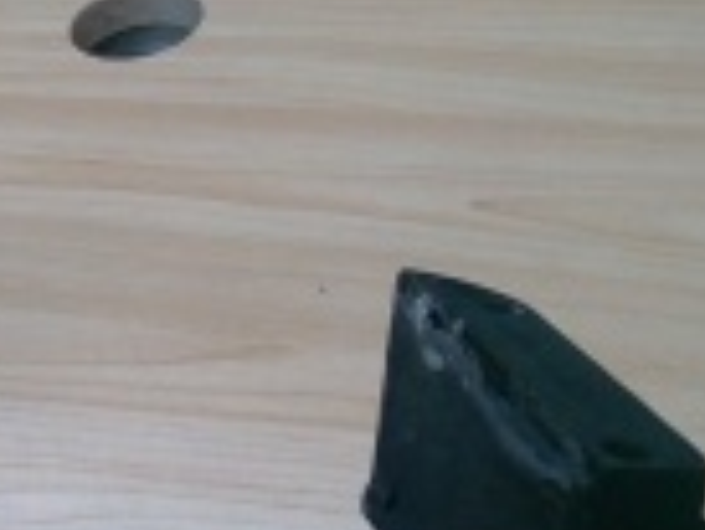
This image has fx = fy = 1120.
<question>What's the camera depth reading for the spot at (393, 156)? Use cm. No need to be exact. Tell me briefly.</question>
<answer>Estimated at 35 cm.</answer>
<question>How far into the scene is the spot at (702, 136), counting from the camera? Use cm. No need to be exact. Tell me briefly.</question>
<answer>The camera is 35 cm from the spot at (702, 136).</answer>
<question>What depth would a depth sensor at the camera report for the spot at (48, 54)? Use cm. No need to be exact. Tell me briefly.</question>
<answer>40 cm or so.</answer>
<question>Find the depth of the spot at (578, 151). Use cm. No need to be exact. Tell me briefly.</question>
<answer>That's 35 cm.</answer>
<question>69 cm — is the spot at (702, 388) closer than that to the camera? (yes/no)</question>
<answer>Yes</answer>
